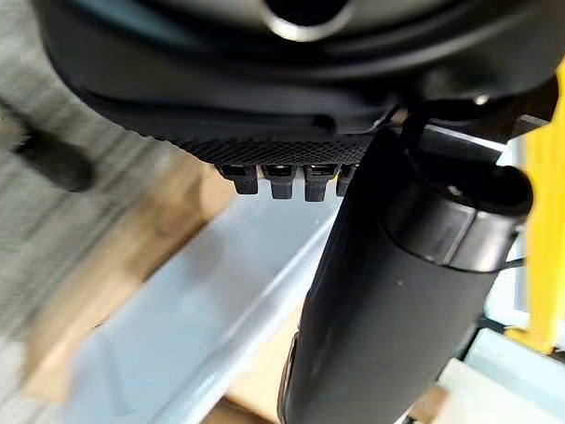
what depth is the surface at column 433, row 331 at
about 0.061 metres
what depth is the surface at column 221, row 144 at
about 0.083 metres
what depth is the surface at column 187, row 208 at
about 0.484 metres
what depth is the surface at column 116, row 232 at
about 0.535 metres
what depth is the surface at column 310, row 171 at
about 0.135 metres
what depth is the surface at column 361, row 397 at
about 0.074 metres
